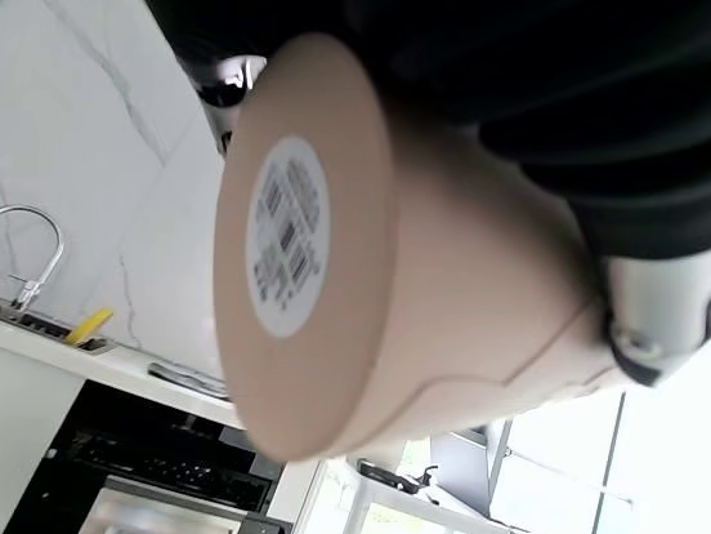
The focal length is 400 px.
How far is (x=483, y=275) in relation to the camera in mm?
74

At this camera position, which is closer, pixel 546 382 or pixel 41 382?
pixel 546 382

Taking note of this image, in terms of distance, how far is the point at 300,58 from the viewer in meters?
0.080

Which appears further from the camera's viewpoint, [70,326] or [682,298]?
[70,326]

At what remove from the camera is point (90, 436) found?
0.994 m

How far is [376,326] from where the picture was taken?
6.5 centimetres

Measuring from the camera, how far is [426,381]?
0.073 meters

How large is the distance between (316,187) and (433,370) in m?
0.040

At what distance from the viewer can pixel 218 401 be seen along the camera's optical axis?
3.658 ft

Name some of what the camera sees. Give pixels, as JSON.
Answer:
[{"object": "round barcode sticker", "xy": [286, 235]}]

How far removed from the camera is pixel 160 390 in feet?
3.385

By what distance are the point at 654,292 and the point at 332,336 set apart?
0.063 m

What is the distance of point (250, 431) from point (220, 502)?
1.184 meters

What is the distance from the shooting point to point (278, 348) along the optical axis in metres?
0.085

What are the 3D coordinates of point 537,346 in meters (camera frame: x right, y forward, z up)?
(0.040, 0.086, -0.017)

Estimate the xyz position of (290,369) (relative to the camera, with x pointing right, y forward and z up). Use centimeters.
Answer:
(-1.3, 8.1, -2.0)

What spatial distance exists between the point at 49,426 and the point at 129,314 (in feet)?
2.019

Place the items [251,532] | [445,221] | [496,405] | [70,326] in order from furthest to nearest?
[70,326] > [251,532] > [496,405] > [445,221]
